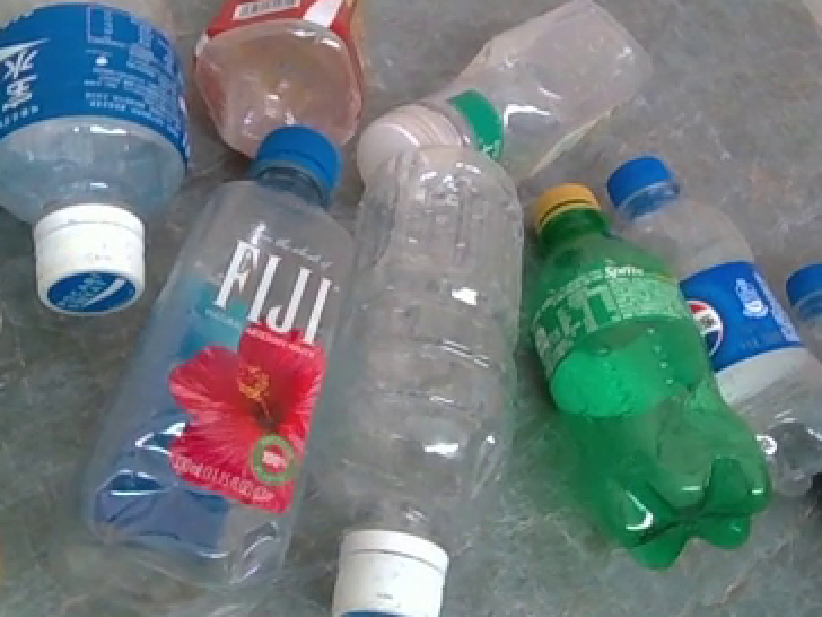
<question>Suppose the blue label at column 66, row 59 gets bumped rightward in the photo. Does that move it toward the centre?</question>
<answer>yes</answer>
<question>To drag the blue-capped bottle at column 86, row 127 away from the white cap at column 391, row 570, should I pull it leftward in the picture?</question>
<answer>yes</answer>
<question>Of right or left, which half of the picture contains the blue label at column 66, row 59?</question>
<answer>left</answer>
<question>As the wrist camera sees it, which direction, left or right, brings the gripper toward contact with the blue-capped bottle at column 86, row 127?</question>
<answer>left</answer>
